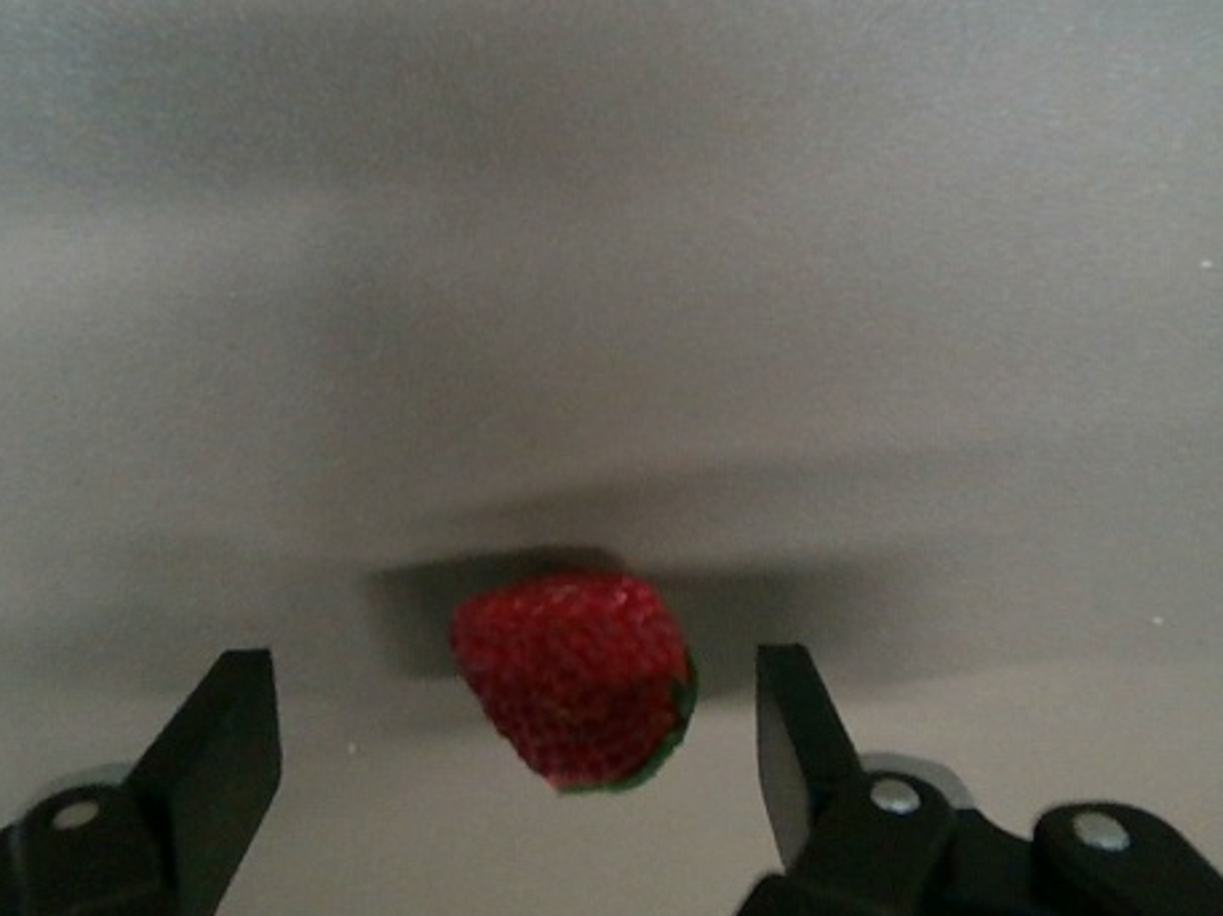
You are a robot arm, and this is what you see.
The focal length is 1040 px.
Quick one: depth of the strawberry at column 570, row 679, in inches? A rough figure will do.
about 6 inches

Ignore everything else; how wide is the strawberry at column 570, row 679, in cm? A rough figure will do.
about 3 centimeters

